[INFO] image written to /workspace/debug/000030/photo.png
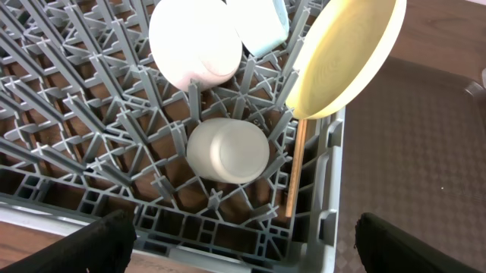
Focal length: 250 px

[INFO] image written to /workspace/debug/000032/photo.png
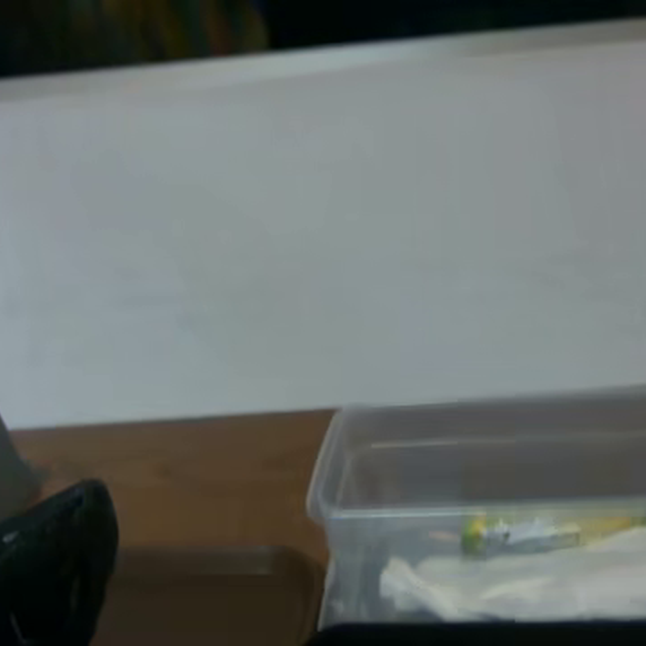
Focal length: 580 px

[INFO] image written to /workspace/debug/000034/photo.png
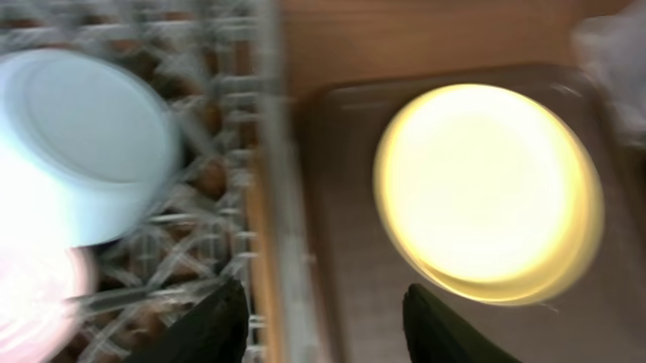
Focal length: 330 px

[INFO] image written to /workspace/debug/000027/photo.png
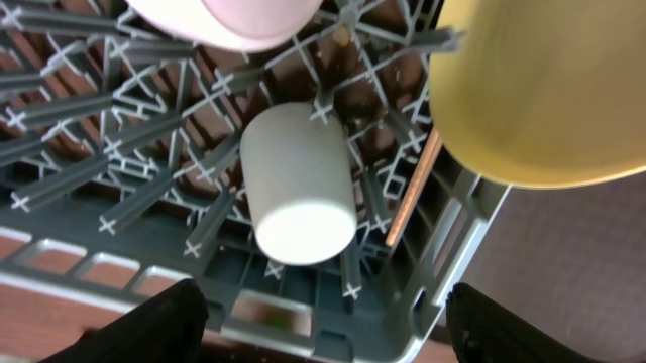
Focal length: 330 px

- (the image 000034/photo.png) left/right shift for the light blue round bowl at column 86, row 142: Left by 0.124 metres
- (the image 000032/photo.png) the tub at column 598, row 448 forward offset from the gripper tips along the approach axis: 0.275 metres
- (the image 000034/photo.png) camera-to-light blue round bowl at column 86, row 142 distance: 0.169 metres
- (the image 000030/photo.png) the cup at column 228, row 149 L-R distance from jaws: Left by 0.014 metres
